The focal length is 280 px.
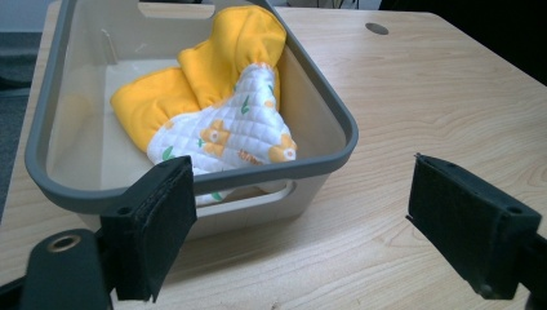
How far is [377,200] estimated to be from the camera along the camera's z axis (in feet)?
0.891

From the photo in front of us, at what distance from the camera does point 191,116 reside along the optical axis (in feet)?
0.797

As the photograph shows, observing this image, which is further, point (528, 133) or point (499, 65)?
point (499, 65)

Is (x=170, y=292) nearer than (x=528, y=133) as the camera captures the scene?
Yes

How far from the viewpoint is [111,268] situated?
63mm

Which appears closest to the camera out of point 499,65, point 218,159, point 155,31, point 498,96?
point 218,159

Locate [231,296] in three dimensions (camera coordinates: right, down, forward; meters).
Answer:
(-0.029, 0.098, 0.194)

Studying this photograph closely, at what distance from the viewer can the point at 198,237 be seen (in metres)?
0.210

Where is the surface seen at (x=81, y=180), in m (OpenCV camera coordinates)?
(-0.133, 0.017, 0.192)

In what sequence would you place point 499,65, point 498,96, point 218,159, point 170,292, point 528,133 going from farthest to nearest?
point 499,65
point 498,96
point 528,133
point 218,159
point 170,292

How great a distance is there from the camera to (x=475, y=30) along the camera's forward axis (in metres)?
0.788

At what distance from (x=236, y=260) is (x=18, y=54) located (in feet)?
4.642

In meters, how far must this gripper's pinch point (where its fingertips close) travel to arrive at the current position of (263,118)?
0.091

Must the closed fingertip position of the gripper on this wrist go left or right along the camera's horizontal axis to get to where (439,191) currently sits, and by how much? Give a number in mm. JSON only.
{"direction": "right", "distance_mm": 39}

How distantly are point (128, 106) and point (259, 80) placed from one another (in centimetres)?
12.5

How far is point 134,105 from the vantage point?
0.250 metres

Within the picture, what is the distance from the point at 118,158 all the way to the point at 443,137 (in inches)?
14.76

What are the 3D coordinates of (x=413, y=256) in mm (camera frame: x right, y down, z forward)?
(120, 87, 239)

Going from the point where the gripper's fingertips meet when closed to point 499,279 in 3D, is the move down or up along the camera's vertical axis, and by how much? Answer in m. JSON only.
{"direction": "down", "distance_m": 0.022}

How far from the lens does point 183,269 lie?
0.200m

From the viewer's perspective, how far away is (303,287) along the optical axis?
8.14 inches

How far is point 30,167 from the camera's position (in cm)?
13.3

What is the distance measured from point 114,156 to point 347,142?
7.88 inches

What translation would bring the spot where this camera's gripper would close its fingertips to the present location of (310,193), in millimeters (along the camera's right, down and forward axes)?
(18, 21, 98)

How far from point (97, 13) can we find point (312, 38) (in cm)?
31.7

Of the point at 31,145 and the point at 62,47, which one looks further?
the point at 62,47

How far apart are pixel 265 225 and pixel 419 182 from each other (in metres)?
0.161
